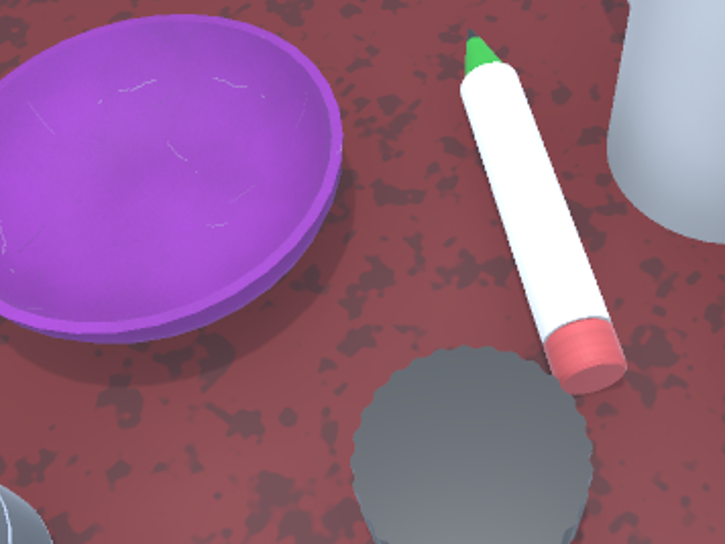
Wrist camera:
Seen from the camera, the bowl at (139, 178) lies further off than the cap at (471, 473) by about 8.8 cm.
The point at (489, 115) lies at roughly 24.5 cm from the camera.
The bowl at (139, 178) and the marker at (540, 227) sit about 12.4 cm from each other.
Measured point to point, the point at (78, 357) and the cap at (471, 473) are 11.9 cm apart.
